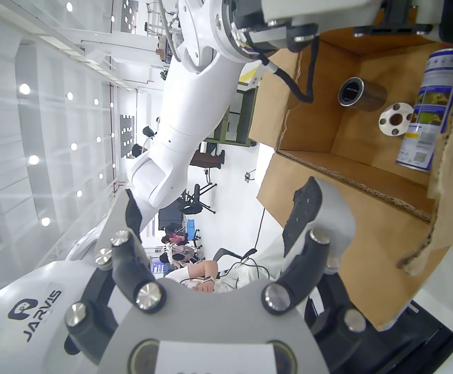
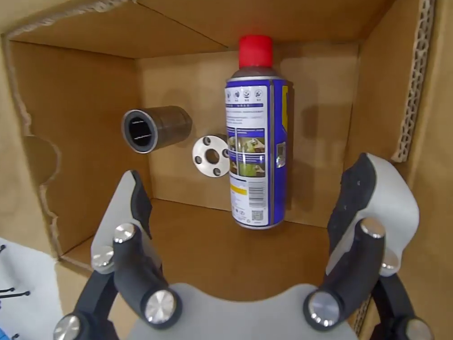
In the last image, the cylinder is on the left.
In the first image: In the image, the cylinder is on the right.
